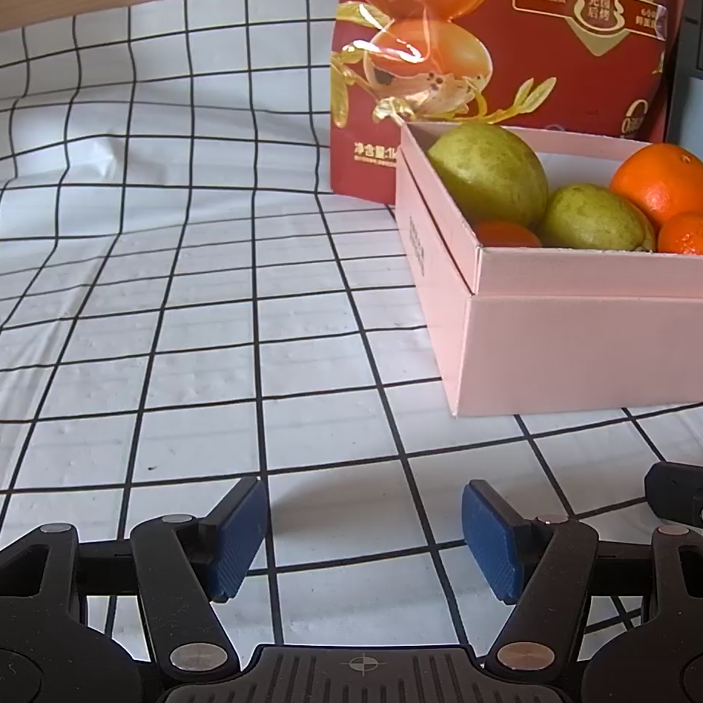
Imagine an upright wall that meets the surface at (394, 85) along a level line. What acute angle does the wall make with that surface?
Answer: approx. 1°
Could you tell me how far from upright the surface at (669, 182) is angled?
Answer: approx. 40°
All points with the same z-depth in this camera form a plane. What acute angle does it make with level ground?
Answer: approx. 55°
